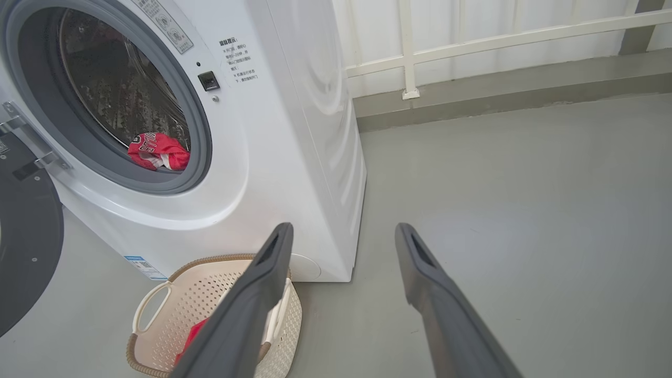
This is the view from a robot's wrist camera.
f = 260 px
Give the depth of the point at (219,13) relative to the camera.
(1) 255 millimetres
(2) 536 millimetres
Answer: 1
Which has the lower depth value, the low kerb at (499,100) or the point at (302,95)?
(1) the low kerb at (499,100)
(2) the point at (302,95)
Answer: 2
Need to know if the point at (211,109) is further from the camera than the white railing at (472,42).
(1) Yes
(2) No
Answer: 2
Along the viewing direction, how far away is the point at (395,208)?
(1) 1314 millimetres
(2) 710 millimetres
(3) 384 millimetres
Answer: 2
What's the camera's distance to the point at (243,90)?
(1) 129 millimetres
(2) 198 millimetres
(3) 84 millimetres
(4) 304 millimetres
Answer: 4
